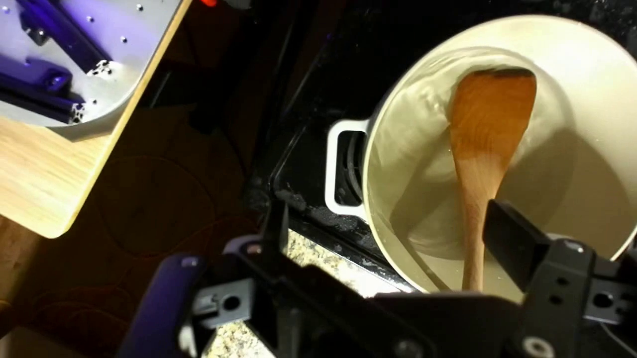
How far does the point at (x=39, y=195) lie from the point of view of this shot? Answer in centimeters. 45.6
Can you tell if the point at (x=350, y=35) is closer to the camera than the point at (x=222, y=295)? No
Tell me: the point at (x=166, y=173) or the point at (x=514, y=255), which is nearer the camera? point at (x=514, y=255)
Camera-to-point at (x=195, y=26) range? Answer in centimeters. 121.8
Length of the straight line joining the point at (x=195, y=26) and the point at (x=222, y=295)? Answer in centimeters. 129.4
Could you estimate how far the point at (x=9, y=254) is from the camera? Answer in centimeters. 140.0
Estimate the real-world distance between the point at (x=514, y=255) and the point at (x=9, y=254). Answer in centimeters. 180.6
